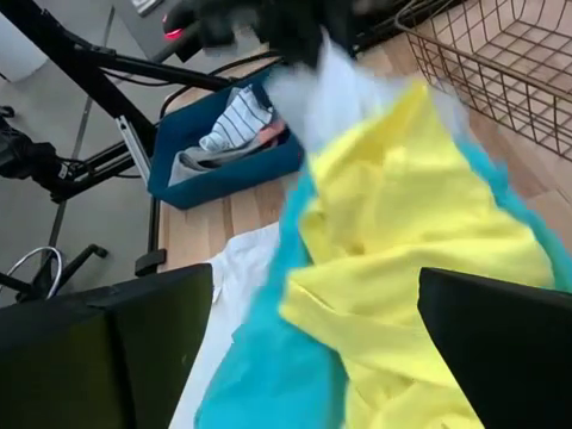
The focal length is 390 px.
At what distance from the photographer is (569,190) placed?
1.350 feet

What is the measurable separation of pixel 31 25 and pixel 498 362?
0.70 meters

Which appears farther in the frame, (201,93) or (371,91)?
(201,93)

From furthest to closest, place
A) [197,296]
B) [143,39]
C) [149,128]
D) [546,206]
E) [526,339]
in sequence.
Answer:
[143,39]
[149,128]
[546,206]
[197,296]
[526,339]

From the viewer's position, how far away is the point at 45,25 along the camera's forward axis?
56.0 cm

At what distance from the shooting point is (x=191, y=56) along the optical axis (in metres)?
0.93

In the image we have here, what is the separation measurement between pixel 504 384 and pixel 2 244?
10.339 feet

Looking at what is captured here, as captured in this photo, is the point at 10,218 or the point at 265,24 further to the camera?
the point at 10,218

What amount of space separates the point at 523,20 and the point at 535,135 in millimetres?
219

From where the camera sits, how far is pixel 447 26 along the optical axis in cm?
61.6

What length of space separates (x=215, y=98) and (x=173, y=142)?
113mm

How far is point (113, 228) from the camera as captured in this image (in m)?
2.13

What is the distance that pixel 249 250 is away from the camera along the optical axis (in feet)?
1.72

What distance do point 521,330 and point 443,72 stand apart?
581mm

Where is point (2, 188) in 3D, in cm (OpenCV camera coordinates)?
(-224.2, -20.4, 298.8)

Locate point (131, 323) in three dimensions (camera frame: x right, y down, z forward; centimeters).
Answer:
(-2.6, 1.8, 6.3)

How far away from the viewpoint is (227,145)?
61.1cm

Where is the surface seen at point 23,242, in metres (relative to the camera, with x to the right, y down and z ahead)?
(-1.709, 0.182, 2.456)

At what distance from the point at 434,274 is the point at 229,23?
0.975ft

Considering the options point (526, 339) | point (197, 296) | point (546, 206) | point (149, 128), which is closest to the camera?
point (526, 339)

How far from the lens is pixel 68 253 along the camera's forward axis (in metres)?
2.19

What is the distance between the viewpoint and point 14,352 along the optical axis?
0.04 m

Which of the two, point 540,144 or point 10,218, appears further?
point 10,218
